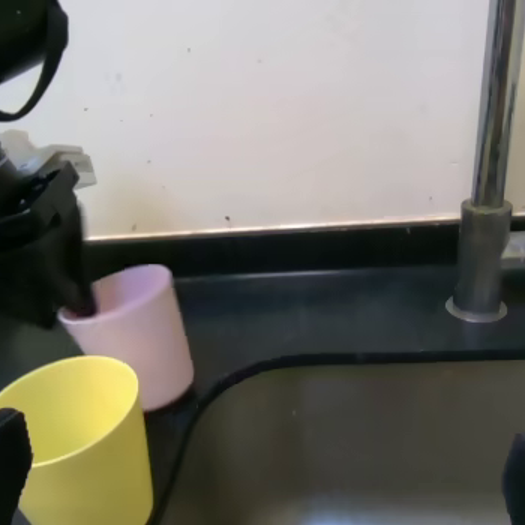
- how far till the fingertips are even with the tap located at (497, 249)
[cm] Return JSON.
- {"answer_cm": 27.0}
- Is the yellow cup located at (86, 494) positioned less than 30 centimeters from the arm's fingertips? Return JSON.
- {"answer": true}
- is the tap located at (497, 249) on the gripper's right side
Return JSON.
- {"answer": true}
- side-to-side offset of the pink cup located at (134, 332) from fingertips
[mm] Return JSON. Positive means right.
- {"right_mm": -87}
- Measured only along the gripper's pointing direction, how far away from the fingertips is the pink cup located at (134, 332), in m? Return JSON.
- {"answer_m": 0.183}
